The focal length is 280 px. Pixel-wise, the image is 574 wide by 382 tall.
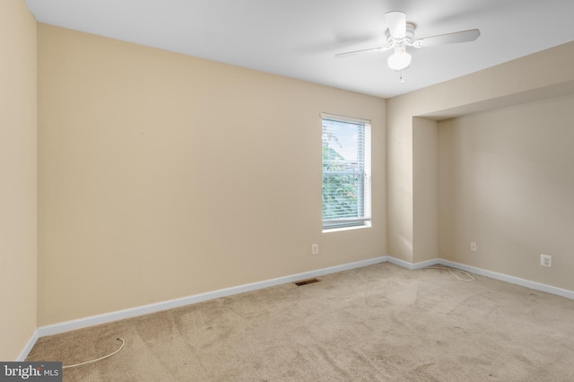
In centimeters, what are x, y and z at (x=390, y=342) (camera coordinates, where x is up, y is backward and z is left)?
(-116, -218, -80)

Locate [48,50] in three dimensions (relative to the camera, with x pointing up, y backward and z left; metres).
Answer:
(1.14, -2.30, 1.94)

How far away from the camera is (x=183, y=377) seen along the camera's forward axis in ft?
5.89

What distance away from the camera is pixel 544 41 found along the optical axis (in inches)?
101

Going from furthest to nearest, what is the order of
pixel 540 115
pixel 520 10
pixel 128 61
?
pixel 540 115 → pixel 128 61 → pixel 520 10

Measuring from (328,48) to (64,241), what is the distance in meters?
2.91

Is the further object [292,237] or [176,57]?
[292,237]

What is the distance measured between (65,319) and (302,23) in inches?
123

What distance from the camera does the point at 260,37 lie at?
2.52 meters

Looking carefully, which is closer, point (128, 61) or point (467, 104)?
point (128, 61)

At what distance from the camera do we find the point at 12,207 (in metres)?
1.80

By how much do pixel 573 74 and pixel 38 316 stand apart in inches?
198

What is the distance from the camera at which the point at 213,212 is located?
300 cm

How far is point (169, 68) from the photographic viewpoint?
2773 millimetres

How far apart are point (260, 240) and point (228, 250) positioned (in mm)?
401

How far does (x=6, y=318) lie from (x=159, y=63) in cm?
230

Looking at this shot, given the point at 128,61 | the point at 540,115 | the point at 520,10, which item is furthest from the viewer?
the point at 540,115

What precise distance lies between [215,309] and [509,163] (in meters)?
3.82

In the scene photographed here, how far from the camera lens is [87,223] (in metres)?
2.44

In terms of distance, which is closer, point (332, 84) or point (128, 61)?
point (128, 61)

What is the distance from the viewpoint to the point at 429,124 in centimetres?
418

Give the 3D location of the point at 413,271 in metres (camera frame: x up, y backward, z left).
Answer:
(-1.12, -3.95, -1.76)

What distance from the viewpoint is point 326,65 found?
313 centimetres
